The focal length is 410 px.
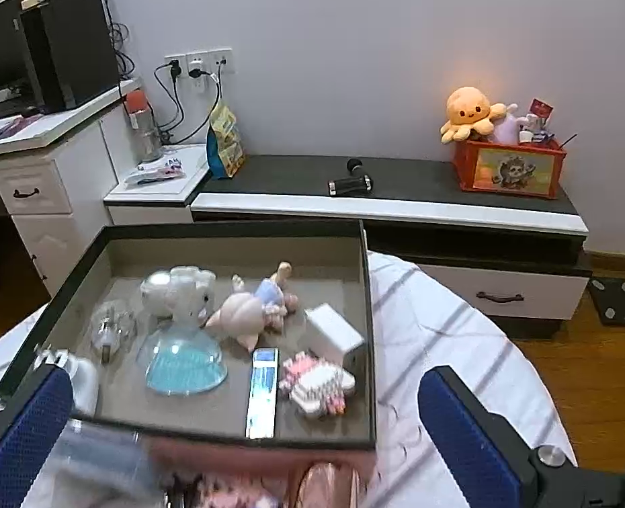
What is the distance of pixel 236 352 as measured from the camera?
13.45 inches

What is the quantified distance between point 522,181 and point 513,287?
1.016 ft

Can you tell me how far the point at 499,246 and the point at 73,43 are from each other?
1408mm

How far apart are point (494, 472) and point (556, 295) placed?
127.0 centimetres

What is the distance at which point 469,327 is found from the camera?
1.159 feet

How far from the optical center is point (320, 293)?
398 millimetres

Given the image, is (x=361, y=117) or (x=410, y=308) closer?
(x=410, y=308)

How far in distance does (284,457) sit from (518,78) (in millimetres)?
1334

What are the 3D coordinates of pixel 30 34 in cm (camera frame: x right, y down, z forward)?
(-81.1, -67.1, 89.8)

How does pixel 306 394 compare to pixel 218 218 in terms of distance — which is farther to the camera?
pixel 218 218

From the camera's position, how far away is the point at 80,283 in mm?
364

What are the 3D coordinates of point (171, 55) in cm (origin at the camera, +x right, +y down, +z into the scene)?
(-46.7, -69.3, 125.8)

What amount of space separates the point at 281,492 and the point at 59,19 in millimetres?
1304

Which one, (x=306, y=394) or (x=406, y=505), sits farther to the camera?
(x=306, y=394)

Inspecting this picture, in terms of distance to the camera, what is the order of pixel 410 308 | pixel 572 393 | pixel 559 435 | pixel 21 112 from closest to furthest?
pixel 559 435 < pixel 410 308 < pixel 572 393 < pixel 21 112

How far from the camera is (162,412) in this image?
0.292 metres

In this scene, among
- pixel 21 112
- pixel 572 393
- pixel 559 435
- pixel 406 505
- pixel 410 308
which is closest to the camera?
pixel 406 505

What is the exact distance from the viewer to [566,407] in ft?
3.252

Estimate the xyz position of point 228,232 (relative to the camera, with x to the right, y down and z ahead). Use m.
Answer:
(-0.085, -0.021, 0.412)

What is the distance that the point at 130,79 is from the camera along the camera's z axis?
131.5cm

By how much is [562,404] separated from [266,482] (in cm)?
112.2

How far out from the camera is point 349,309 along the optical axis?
14.92 inches

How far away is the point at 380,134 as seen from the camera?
4.387ft
